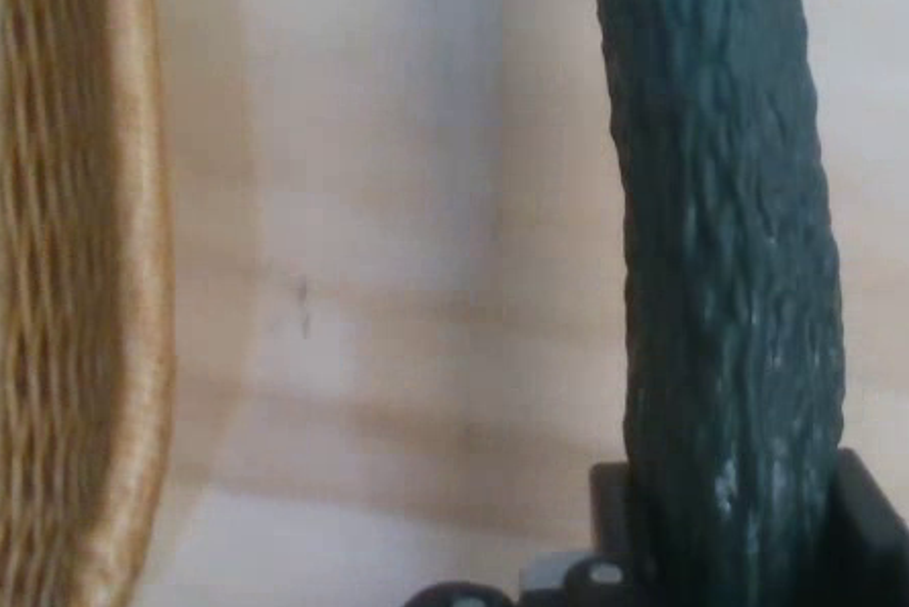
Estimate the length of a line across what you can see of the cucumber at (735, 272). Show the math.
True size ≈ 2.8 cm
Edges: (628, 281), (837, 265)
Size in pixels = √((837 − 628)² + (281 − 265)²) = 210 px
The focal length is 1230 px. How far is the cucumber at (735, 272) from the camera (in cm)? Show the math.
Depth = focal length × true size / size in pixels = 1230 × 2.8 / 210 = 16.4 cm
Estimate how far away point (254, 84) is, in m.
0.303
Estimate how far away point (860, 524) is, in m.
0.150
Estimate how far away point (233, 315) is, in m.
0.284
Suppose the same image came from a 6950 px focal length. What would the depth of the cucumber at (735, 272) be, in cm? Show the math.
Depth = focal length × true size / size in pixels = 6950 × 2.8 / 210 = 92.7 cm
